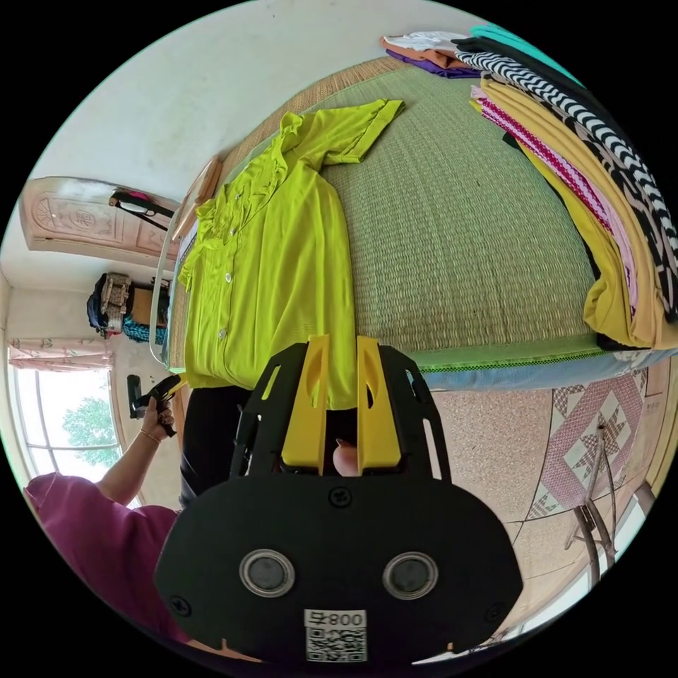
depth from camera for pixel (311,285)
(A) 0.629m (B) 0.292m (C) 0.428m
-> (B)
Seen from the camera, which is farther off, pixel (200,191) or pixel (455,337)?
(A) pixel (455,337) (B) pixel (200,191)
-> (B)
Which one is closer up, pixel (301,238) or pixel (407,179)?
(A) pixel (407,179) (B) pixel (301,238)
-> (A)
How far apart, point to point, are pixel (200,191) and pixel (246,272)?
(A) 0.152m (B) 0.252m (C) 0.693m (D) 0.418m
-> (C)
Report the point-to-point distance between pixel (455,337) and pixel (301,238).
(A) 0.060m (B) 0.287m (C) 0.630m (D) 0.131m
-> (B)
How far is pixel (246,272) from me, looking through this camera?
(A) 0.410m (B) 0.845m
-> (A)
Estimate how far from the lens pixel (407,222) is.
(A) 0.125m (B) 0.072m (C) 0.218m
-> (C)
